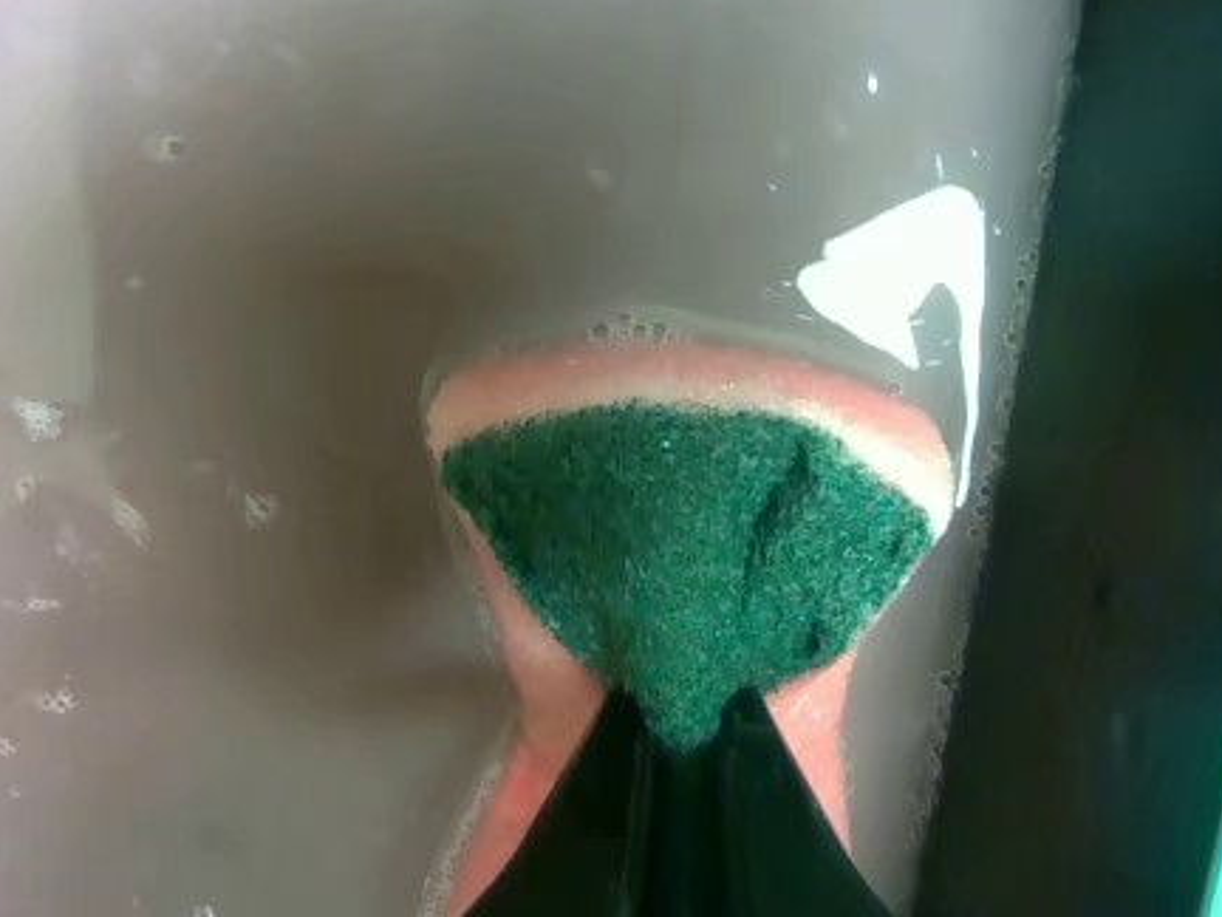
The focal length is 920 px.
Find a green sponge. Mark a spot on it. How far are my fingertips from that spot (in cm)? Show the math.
Where the fingertips would meet: pixel (671, 736), depth ~ 9.5 cm
Green sponge: pixel (711, 547), depth ~ 9.1 cm
Ahead = object depth - fingertip depth = 9.1 - 9.5 = -0.4 cm
Right of the fingertips ~ 0.4 cm
Down from the fingertips ~ -2.0 cm
Total distance = sqrt(ahead**2 + right**2 + down**2) = sqrt((-0.4)**2 + 0.4**2 + (-2.0)**2) = 2.1 cm
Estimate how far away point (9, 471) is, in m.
0.101
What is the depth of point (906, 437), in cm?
10.3
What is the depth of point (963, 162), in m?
0.105
